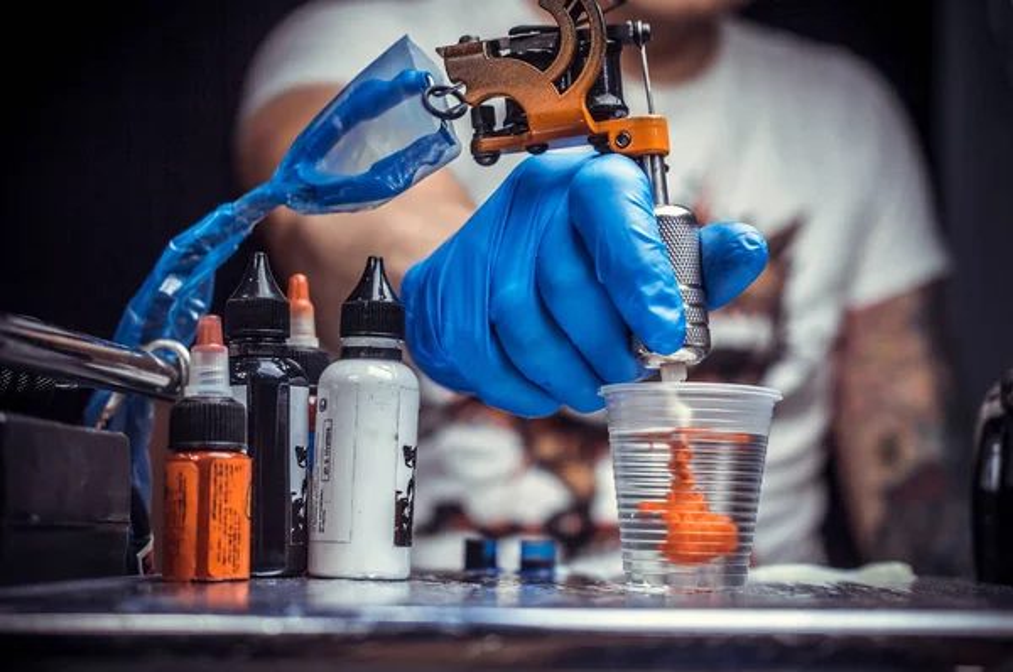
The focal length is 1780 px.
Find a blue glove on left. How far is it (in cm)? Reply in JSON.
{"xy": [561, 286], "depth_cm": 73.8}
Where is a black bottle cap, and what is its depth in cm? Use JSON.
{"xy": [257, 304], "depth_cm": 70.0}
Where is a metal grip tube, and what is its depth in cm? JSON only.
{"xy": [689, 287], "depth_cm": 68.2}
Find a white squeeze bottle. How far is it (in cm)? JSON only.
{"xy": [367, 443], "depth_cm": 67.6}
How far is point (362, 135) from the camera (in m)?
0.750
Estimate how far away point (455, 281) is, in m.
0.801
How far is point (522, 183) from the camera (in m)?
0.799
